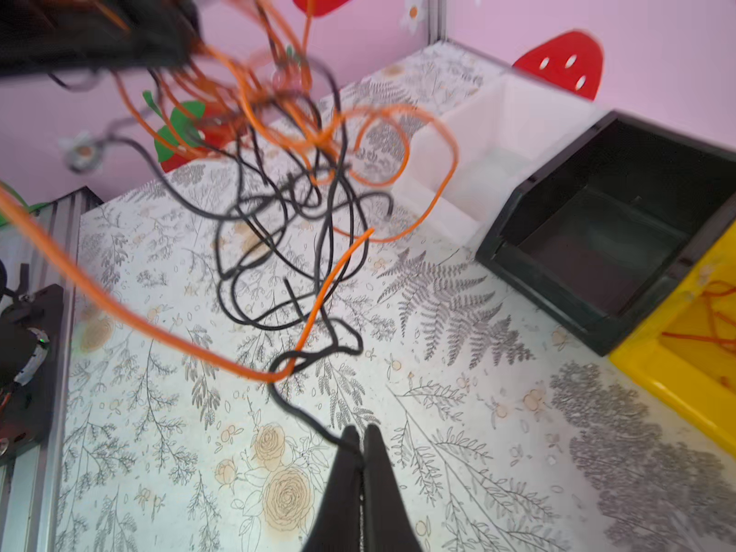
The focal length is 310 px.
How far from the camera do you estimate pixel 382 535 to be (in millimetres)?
59

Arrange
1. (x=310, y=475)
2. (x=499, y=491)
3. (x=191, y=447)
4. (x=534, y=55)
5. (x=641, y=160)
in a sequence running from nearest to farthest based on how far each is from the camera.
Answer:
1. (x=499, y=491)
2. (x=310, y=475)
3. (x=191, y=447)
4. (x=641, y=160)
5. (x=534, y=55)

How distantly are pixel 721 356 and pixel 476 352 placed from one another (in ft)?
0.574

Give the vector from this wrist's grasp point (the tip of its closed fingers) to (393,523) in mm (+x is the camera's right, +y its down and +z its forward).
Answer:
(8, -3, -34)

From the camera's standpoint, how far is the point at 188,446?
0.884ft

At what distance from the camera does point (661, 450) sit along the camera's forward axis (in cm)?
21.9

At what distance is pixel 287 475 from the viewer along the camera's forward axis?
246mm

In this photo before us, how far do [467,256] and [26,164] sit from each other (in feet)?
2.194

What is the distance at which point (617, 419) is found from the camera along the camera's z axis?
23.2 centimetres

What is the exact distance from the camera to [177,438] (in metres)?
0.275

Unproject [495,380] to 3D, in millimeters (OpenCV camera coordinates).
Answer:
(105, 80, 259)

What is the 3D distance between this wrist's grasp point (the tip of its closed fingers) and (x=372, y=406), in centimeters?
17.7

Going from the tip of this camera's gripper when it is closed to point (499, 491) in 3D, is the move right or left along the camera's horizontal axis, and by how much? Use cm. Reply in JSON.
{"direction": "right", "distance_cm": 9.4}

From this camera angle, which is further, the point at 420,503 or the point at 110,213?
the point at 110,213

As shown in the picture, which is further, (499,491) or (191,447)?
(191,447)

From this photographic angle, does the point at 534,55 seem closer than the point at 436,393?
No

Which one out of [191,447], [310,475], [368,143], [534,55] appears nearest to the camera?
[310,475]

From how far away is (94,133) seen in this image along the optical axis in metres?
0.483

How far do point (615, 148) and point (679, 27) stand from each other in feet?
0.598

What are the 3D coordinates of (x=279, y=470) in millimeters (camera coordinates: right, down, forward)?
(-70, 145, 249)

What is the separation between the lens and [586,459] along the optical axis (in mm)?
222

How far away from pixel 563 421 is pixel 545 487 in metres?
0.046

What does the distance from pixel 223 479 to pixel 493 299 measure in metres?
0.275

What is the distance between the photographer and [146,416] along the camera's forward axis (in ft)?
0.954

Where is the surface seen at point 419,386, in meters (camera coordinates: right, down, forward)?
(0.043, 0.087, 0.266)

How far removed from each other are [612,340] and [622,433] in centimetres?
6.4

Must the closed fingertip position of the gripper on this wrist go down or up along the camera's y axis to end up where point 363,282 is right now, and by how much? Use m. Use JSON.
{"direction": "up", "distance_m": 0.042}
